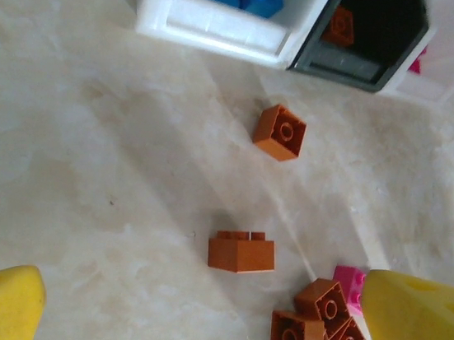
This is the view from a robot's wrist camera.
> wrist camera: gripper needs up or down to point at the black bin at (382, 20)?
up
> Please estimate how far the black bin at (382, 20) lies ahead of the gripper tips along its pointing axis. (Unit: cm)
about 25.8 cm
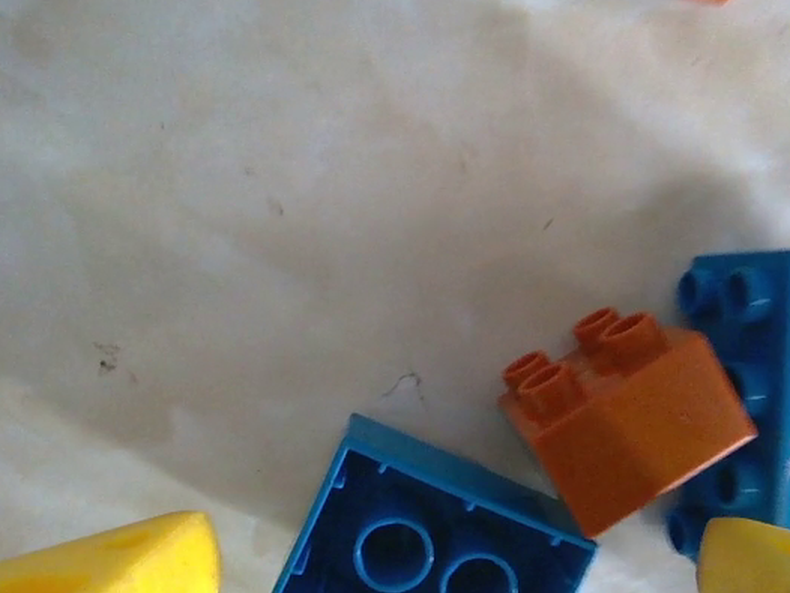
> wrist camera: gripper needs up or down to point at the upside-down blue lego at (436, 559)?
down
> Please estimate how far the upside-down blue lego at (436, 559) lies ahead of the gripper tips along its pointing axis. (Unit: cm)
about 0.8 cm
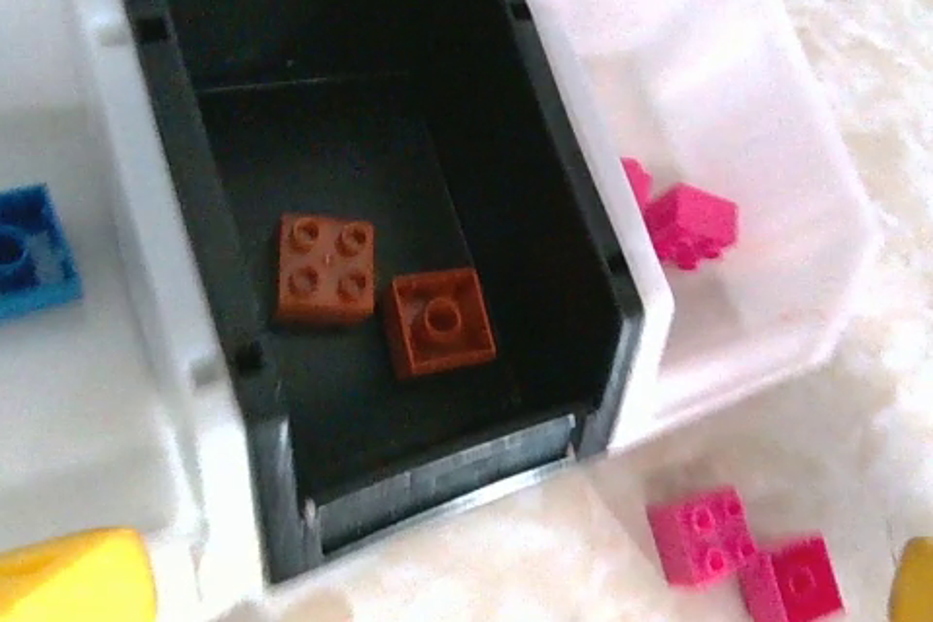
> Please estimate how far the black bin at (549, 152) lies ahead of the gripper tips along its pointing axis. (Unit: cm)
about 16.8 cm
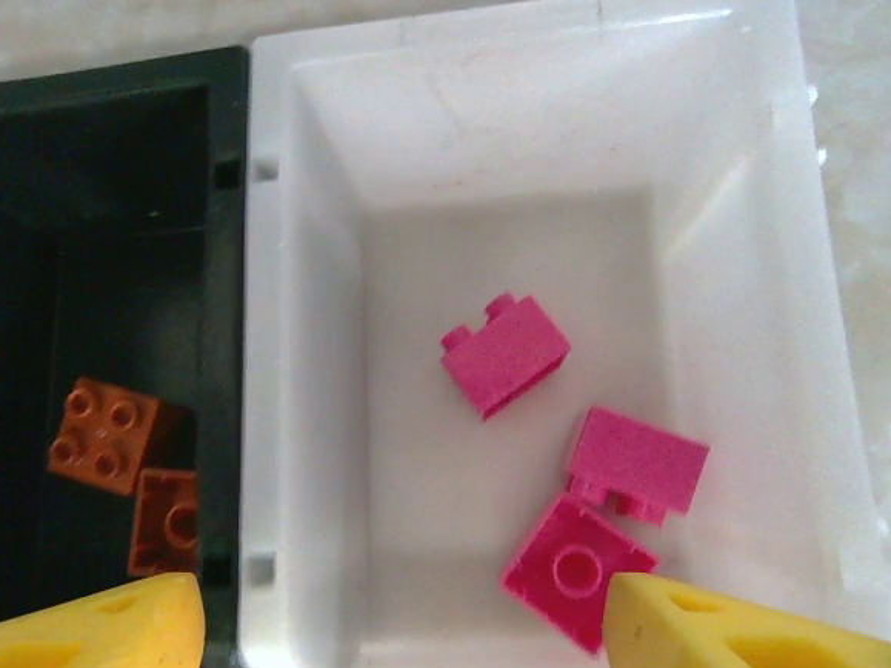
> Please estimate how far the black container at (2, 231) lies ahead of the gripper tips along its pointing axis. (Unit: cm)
about 13.8 cm
